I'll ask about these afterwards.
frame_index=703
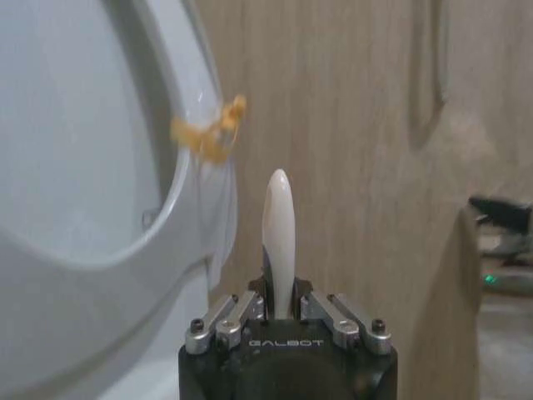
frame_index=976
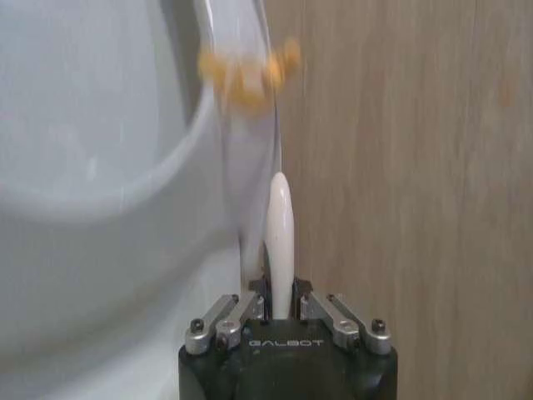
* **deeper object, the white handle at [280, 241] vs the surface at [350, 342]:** the white handle at [280, 241]
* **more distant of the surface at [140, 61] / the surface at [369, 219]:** the surface at [369, 219]
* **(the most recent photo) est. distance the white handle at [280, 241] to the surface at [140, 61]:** 18.3 cm
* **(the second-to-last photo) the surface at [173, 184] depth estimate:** 28.4 cm
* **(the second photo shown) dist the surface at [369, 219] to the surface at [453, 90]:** 20.0 cm
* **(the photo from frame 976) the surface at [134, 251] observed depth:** 18.8 cm
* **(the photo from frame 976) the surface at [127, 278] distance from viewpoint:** 19.0 cm
